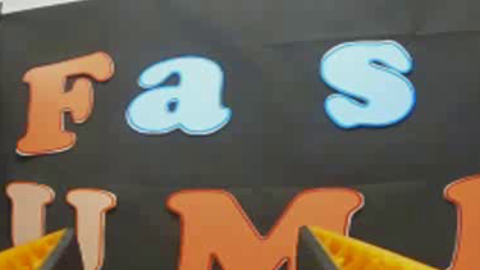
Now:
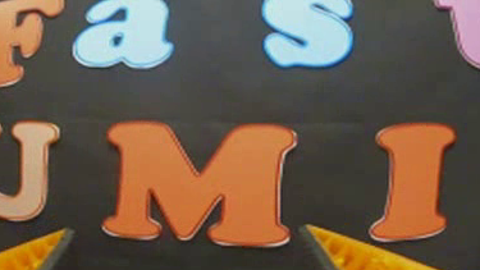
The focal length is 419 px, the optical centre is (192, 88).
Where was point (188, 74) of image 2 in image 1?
[248, 140]
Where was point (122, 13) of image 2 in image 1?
[175, 77]
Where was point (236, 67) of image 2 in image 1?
[297, 130]
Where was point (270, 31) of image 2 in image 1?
[330, 91]
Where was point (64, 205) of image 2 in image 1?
[122, 269]
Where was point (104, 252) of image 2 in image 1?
out of view
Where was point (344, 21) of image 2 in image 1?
[405, 76]
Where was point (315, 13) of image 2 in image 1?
[374, 70]
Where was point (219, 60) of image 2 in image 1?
[279, 124]
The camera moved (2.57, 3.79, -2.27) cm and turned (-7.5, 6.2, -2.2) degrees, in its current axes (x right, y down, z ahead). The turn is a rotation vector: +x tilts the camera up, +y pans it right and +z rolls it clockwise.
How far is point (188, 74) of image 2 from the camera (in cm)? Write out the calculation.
In image 1: (248, 140)
Lens distortion: too large to triangulate
Depth ≈ 80.5 cm
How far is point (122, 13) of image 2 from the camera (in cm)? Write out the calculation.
In image 1: (175, 77)
Lens distortion: too large to triangulate
Depth ≈ 87.9 cm
